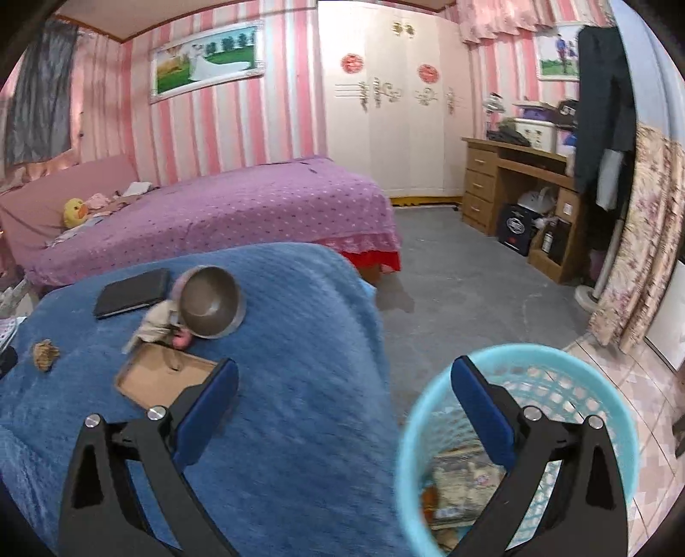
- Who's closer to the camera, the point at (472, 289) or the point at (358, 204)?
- The point at (358, 204).
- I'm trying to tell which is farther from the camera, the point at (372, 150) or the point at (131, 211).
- The point at (372, 150).
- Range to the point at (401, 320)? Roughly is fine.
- Approximately 1.0 meters.
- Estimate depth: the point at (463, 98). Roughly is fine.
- Approximately 2.0 meters.
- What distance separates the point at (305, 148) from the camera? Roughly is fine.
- Approximately 2.6 meters.
